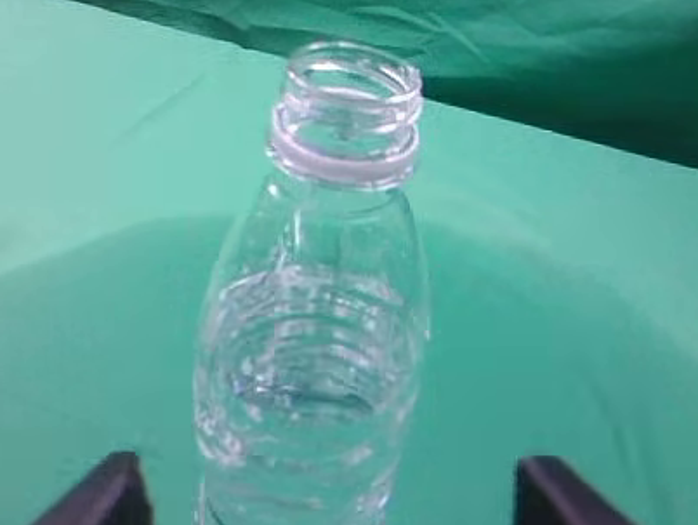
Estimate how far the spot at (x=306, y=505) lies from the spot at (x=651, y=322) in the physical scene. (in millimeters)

256 millimeters.

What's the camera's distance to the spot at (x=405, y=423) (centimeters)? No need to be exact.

33 centimeters.

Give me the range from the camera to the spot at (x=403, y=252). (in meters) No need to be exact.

0.43 meters.

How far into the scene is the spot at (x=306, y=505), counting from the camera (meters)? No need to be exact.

0.20 meters.

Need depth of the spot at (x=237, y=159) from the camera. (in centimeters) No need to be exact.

49 centimeters.

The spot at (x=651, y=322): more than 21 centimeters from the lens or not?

Yes.

